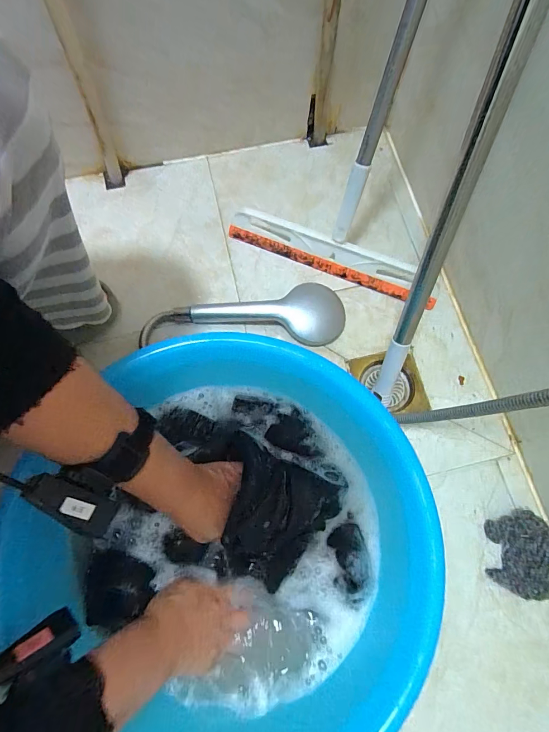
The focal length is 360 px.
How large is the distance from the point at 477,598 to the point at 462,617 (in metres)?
0.030

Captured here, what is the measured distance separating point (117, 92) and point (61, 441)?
49.9cm

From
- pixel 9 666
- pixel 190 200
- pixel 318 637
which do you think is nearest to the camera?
pixel 9 666

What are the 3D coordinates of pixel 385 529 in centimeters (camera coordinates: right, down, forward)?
(12.1, 18.0, 38.7)

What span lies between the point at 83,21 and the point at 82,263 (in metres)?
0.298

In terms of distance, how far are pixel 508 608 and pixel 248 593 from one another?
32.8cm

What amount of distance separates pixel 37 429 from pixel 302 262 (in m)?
0.436

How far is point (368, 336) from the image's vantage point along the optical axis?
54.6 centimetres

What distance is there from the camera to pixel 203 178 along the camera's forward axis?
627 mm

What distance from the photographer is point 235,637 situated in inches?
14.67

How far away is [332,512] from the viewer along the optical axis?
40.0 cm

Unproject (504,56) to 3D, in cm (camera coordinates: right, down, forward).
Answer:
(15.5, -20.9, 24.8)

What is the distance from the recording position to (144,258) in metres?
0.583

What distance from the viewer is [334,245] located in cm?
52.9

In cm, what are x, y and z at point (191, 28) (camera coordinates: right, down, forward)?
(-10.1, -40.7, 44.1)

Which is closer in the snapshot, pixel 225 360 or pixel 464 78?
pixel 225 360

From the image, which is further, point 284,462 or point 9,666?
point 284,462

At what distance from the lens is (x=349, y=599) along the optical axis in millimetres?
368

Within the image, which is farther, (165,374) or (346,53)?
(346,53)

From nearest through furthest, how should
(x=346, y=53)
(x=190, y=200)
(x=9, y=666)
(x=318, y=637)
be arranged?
1. (x=9, y=666)
2. (x=318, y=637)
3. (x=346, y=53)
4. (x=190, y=200)

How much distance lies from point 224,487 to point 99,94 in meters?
0.556

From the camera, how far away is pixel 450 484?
0.482m

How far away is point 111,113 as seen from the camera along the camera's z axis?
53.2 cm
